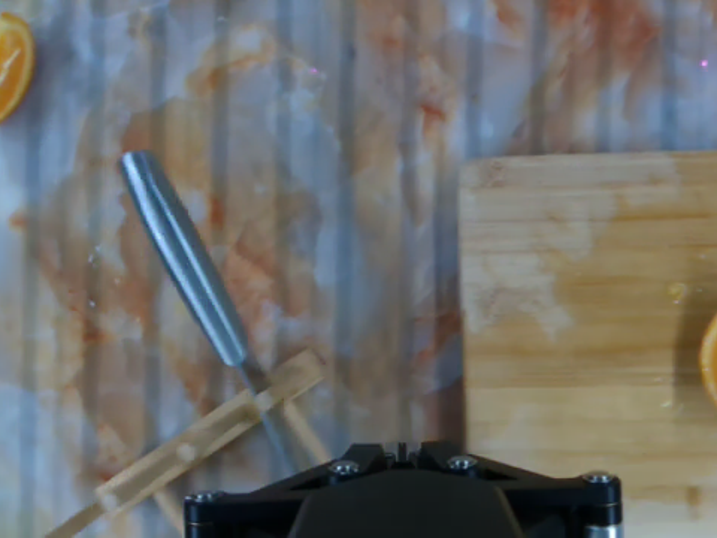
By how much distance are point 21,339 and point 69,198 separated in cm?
9.6

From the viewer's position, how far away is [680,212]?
391mm

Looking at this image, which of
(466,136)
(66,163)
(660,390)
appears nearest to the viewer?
(660,390)

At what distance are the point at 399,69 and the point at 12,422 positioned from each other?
0.335 meters

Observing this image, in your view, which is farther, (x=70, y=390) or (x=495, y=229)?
(x=70, y=390)

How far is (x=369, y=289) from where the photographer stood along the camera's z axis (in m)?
0.428

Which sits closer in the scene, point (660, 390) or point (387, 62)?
point (660, 390)

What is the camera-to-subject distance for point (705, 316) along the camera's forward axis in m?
0.388

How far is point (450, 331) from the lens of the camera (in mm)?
422

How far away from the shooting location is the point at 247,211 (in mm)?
436

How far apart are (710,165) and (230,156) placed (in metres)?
0.294

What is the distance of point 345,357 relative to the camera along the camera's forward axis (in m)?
0.429

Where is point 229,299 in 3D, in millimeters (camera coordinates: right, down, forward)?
(-65, 15, 346)

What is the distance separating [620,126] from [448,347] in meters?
0.175

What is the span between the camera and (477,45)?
1.386 ft

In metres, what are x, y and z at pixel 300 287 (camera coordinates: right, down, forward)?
(-0.036, 0.012, 0.433)

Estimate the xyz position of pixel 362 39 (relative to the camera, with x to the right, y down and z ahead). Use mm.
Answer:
(3, -145, 431)

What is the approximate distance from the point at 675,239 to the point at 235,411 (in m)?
0.289

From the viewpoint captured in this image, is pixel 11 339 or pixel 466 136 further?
pixel 11 339

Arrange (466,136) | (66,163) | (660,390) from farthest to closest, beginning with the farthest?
(66,163)
(466,136)
(660,390)

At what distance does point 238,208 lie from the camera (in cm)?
43.7

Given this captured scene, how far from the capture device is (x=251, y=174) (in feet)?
1.432

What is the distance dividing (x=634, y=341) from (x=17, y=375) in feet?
1.273
